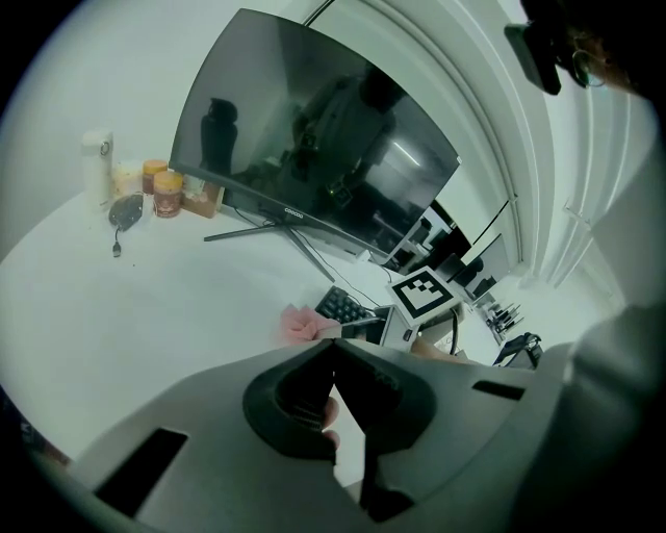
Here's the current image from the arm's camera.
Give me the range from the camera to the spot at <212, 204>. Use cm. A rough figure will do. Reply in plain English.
The z-distance from the camera to the spot at <212, 204> is 33 cm.

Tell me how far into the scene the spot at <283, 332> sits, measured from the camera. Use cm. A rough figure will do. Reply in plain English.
The z-distance from the camera to the spot at <283, 332> is 25 cm.

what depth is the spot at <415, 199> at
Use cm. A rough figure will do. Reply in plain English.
The spot at <415, 199> has a depth from the camera of 37 cm.

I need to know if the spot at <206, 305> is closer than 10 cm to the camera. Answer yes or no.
no

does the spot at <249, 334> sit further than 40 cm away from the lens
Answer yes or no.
no

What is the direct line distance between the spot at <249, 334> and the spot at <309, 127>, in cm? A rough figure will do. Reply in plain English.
The estimated distance from the spot at <309, 127> to the spot at <249, 334> is 38 cm.

